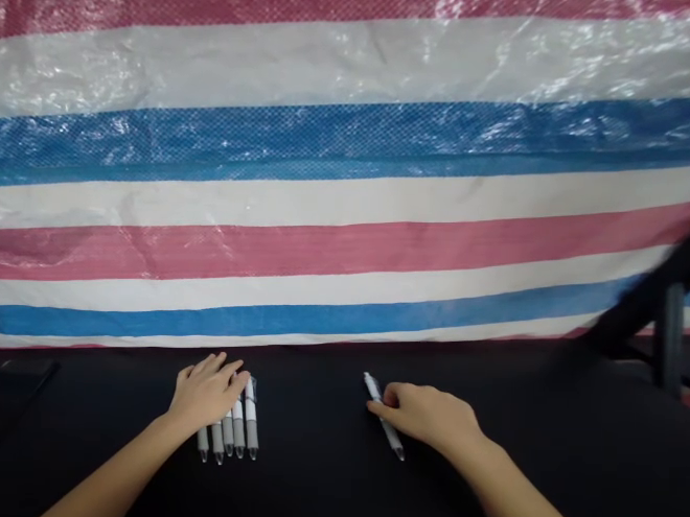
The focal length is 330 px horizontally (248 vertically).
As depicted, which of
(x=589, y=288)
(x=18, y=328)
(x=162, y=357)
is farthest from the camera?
(x=589, y=288)

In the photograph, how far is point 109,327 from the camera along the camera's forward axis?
349 millimetres

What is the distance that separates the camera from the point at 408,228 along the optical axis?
382mm

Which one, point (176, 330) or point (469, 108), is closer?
point (469, 108)

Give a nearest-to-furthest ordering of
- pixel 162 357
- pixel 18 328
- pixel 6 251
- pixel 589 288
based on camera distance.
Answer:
pixel 6 251, pixel 18 328, pixel 162 357, pixel 589 288

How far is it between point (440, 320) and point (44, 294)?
509mm

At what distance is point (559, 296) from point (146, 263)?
54.8 cm

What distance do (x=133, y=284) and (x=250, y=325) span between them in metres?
0.161

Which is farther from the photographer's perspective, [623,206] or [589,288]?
[589,288]

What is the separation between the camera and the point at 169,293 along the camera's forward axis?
33.7 cm

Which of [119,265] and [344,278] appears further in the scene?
[344,278]

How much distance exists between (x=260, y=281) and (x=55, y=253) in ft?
0.723

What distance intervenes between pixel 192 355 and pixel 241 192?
34.4cm

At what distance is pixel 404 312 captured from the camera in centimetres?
45.7

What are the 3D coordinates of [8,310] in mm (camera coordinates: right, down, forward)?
(-407, 76, 302)

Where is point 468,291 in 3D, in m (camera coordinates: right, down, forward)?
(0.146, 0.059, 0.472)

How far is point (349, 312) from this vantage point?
431 millimetres

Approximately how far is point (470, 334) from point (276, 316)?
12.14 inches

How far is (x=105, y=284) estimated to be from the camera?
0.307 m

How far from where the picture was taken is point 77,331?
34.0 centimetres

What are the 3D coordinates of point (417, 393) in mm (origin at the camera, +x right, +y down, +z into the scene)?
(79, 193, 371)

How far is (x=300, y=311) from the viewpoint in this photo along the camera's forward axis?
40.8 cm

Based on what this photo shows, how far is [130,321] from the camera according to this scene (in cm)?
35.0
